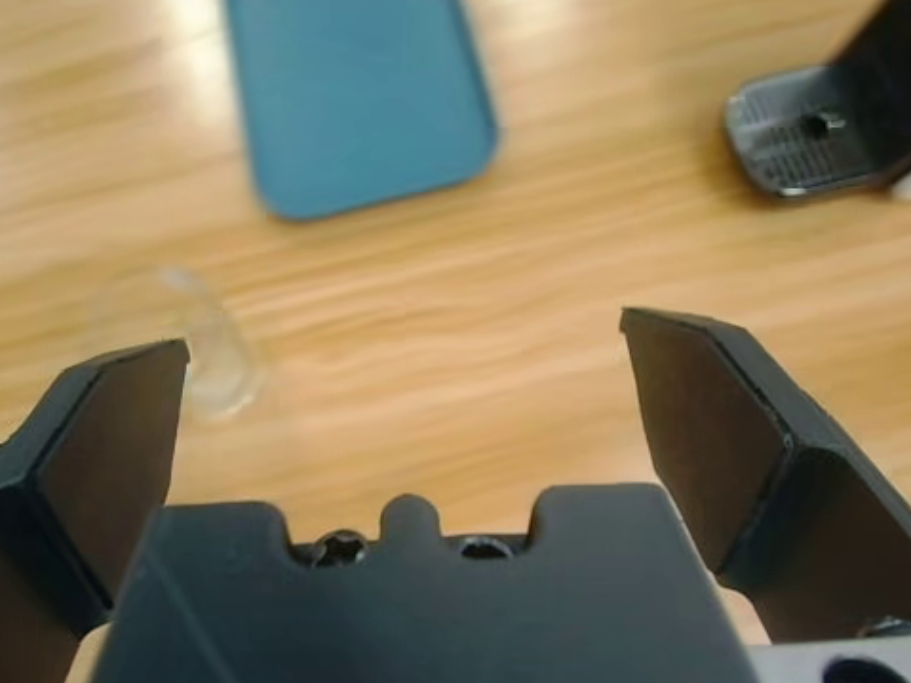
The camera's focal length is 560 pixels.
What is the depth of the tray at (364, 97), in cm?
40.6
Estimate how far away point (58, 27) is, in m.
0.44
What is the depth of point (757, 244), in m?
0.36
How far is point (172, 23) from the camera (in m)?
0.43
